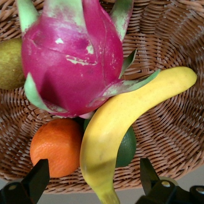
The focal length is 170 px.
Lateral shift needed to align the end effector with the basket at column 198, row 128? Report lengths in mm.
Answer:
Right by 132mm
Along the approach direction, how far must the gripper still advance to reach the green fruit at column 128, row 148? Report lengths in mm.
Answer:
31mm
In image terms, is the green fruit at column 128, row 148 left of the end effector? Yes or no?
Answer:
No
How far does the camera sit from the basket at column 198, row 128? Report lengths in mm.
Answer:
213mm
